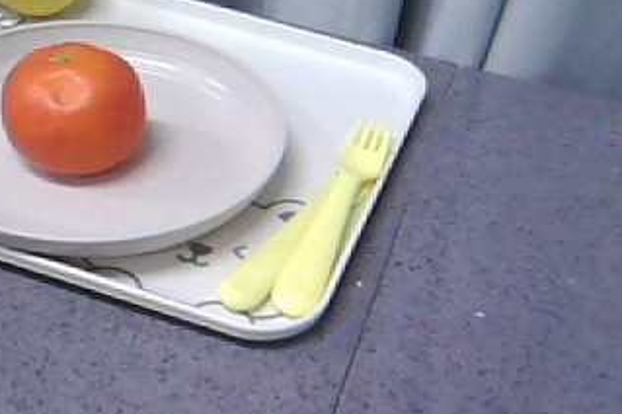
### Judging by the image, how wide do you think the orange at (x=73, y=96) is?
6.8cm.

